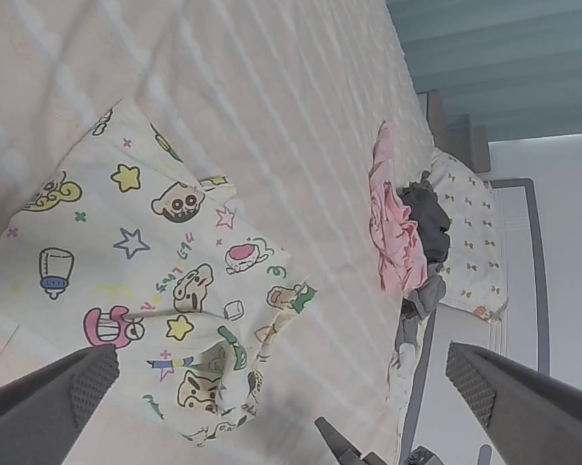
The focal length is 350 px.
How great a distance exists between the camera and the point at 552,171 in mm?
1486

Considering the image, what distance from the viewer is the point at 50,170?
22.7cm

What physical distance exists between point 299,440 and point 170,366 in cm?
34.5

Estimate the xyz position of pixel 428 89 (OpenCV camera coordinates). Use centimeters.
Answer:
(74.2, -74.3, 169.9)

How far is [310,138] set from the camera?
0.56 metres

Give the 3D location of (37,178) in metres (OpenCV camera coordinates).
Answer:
(-0.184, -0.034, 0.218)

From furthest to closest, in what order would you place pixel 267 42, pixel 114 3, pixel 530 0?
pixel 530 0 > pixel 267 42 > pixel 114 3

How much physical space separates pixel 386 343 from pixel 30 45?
3.052 ft

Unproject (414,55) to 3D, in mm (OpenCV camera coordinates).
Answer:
(593, -820, 1475)

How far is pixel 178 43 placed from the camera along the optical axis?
323 millimetres

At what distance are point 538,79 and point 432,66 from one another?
529 millimetres

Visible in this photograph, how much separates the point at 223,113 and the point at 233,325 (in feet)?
0.77

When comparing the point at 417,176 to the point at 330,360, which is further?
the point at 417,176

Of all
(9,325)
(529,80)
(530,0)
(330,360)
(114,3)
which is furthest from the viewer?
(529,80)

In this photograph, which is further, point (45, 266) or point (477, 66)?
point (477, 66)

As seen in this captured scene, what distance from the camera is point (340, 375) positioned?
66.0 cm

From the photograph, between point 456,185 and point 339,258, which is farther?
point 456,185

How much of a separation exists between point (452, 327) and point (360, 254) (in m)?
0.78

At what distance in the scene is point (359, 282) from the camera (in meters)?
0.73

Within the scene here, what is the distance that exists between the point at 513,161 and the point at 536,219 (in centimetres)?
40.3

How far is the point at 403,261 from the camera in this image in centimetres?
83.8

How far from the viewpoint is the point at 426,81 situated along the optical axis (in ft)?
5.42

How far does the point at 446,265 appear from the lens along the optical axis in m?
1.20
